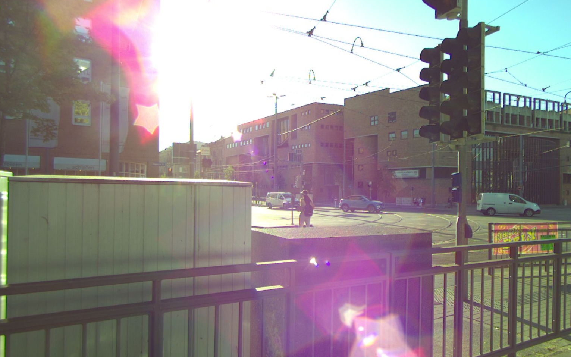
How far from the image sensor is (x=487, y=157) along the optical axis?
65.6 m

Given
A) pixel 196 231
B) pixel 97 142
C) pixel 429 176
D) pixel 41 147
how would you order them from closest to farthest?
pixel 196 231
pixel 97 142
pixel 41 147
pixel 429 176

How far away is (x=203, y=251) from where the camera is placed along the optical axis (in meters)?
9.48

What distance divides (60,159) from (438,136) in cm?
2549

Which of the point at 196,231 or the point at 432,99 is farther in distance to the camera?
the point at 196,231

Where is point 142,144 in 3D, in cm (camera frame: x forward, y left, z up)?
(2703, 1058, 240)

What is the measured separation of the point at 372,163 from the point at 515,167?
2432cm

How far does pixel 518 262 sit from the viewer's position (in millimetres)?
7470

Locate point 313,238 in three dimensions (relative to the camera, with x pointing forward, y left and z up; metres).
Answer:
(12.43, -0.96, -1.96)

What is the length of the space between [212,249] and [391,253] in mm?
4731

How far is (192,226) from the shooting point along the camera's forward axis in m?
17.0

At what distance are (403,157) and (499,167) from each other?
54.8ft

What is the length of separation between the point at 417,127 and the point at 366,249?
5.47 meters

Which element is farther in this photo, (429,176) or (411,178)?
(411,178)

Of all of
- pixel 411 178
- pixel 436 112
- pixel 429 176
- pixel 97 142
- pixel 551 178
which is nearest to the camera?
pixel 436 112

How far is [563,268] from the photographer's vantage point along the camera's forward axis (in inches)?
294

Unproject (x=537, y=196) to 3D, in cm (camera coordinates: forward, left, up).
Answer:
(6794, -4625, -316)

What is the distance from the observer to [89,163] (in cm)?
2495

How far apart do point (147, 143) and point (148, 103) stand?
2.84 m

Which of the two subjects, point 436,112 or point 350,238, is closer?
point 436,112

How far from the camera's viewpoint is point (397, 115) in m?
68.0

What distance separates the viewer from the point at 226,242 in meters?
11.2

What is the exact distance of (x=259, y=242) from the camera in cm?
1132
